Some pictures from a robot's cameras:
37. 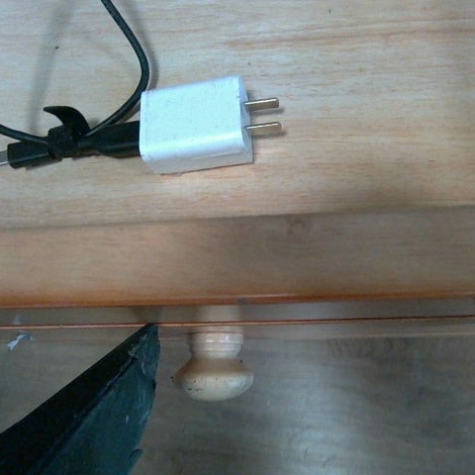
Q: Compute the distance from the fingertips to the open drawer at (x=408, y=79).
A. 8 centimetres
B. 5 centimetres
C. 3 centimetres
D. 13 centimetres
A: D
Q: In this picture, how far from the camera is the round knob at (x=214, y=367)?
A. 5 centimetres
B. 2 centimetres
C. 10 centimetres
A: C
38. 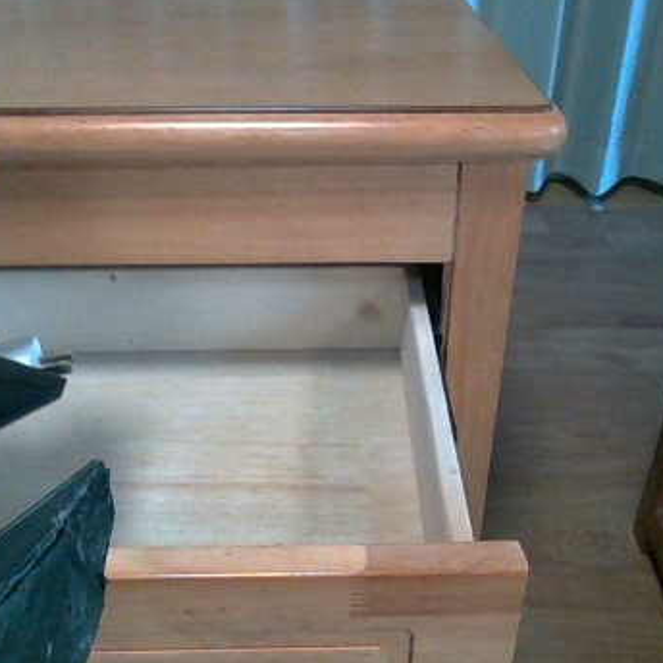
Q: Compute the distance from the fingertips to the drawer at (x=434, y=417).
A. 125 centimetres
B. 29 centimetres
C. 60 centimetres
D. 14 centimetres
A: B
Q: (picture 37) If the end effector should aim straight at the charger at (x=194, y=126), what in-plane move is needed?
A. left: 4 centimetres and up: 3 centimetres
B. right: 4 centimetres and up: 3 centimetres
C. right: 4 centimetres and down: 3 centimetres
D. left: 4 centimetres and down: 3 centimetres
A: A
